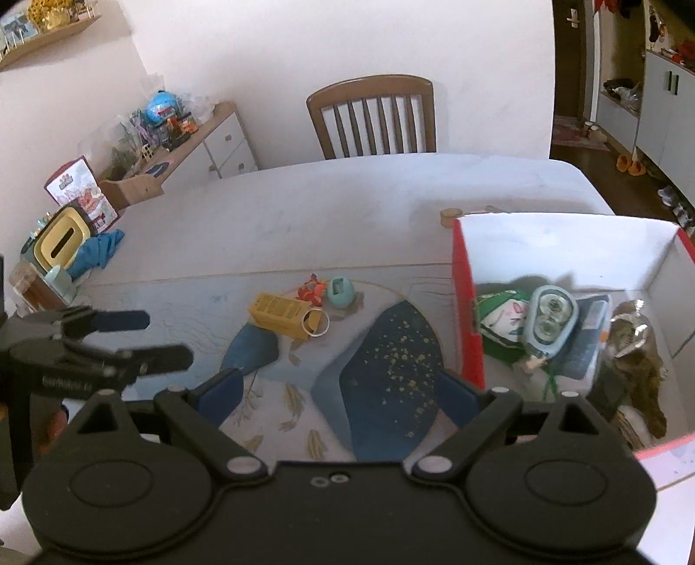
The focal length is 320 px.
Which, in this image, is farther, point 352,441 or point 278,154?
point 278,154

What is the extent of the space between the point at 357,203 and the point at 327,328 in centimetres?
23.3

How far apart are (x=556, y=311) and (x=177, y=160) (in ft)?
3.33

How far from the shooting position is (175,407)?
7.5 cm

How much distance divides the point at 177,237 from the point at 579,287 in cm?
66.5

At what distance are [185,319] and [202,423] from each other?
1.306 ft

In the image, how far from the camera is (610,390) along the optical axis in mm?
201

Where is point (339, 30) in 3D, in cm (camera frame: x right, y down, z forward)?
(-0.5, -94.2, 85.3)

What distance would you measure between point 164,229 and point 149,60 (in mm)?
1023

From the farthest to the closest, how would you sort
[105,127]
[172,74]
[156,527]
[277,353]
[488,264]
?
[172,74] > [105,127] > [277,353] > [488,264] > [156,527]

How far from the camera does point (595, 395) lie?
209mm

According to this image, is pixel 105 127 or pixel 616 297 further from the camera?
pixel 105 127

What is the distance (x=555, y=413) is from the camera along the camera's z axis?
0.227 feet

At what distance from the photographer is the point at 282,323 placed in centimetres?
34.3

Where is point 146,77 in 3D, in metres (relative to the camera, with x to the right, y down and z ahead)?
(-0.835, -0.949, 0.958)

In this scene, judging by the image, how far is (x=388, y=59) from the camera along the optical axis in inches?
36.47

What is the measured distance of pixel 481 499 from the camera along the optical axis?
45 millimetres

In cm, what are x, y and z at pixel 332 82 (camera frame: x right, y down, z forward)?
(-3.2, -81.1, 102.4)

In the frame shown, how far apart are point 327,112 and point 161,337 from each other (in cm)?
102.5

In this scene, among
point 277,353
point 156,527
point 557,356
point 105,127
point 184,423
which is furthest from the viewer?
point 105,127

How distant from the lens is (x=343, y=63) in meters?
0.96

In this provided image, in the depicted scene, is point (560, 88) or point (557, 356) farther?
point (560, 88)

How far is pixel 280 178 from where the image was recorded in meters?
0.61
